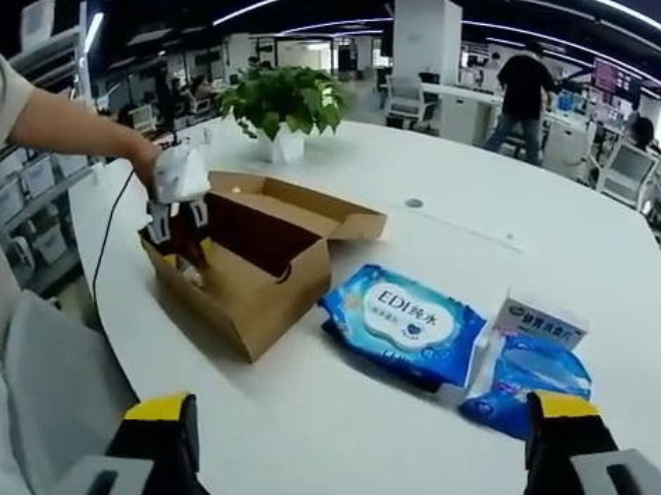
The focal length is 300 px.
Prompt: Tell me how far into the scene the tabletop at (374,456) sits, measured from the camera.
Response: I'd say 0.22 metres.

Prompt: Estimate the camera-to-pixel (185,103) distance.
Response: I'd estimate 4.77 metres.

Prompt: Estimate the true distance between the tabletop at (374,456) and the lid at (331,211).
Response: About 0.41 metres apart.

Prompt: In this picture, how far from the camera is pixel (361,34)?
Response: The camera is 4.97 metres from pixel (361,34).

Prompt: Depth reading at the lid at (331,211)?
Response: I'd say 0.54 metres.

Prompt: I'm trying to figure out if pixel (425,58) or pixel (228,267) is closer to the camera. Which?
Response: Going with pixel (228,267).

